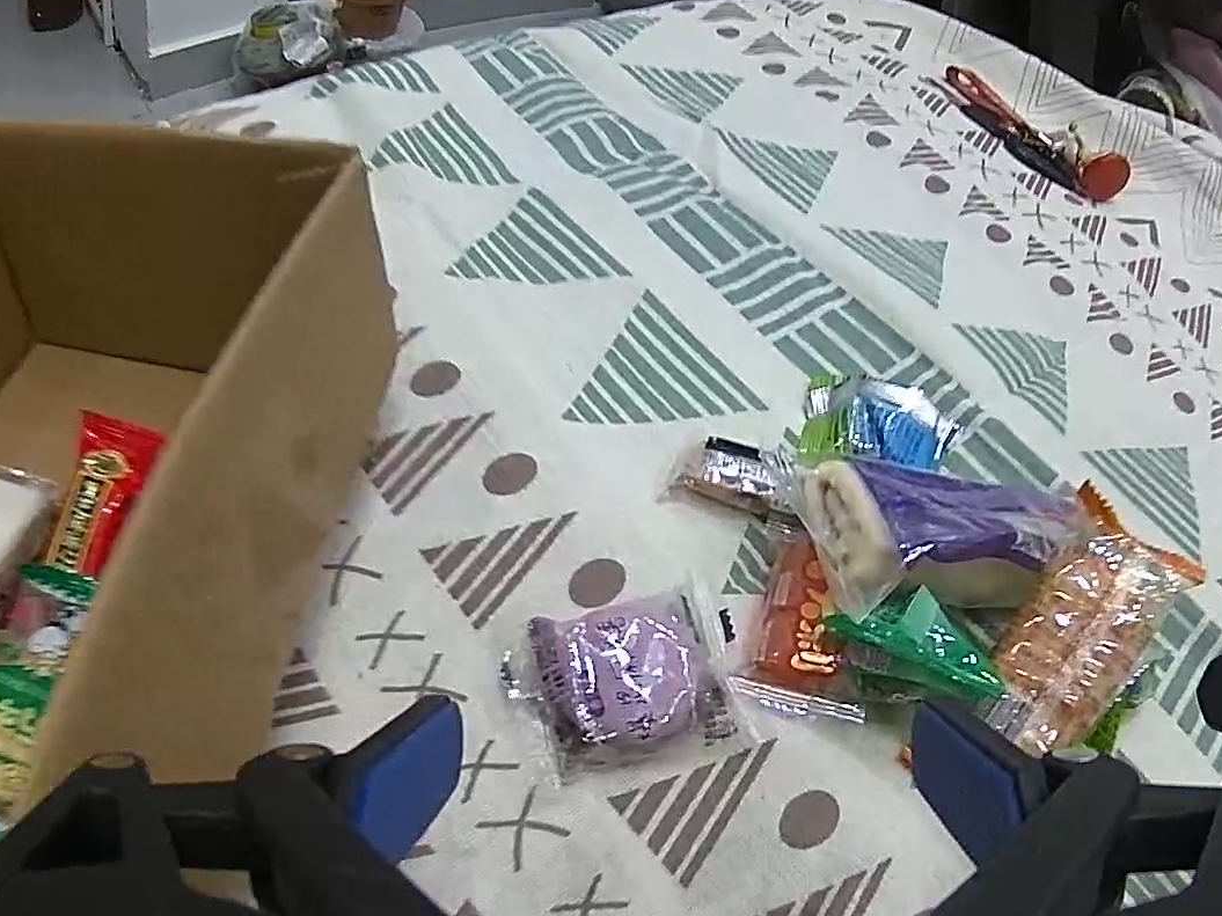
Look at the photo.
is the purple round snack located at (624, 668) over 20 mm wide
Answer:
Yes
What's the camera's distance to the cardboard box located at (199, 286) in mm? No need to be exact. Tell me briefly.
Answer:
Maybe 232 mm.
